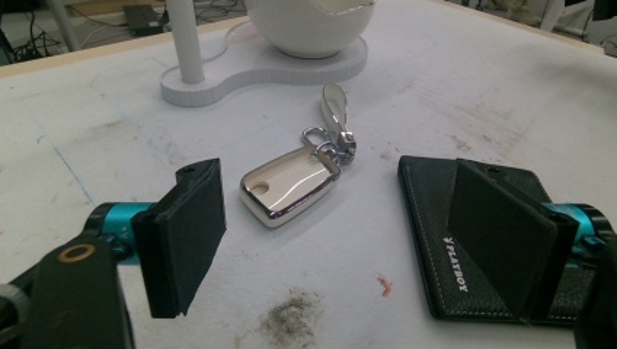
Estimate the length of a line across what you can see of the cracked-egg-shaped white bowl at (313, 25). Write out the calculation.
Real size ~ 10.6 cm
Opposite edges: (258, 29), (363, 29)
Apparent size = 363 - 258 = 105 px
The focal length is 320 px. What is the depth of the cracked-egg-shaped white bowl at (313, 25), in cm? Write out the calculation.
Depth = focal length * real size / apparent size = 320 * 10.6 / 105 = 32.3 cm
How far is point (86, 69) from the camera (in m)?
0.318
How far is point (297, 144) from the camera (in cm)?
26.0
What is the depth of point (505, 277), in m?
0.079
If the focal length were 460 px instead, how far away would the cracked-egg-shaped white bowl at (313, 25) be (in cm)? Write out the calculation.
Depth = focal length * real size / apparent size = 460 * 10.6 / 105 = 46.4 cm
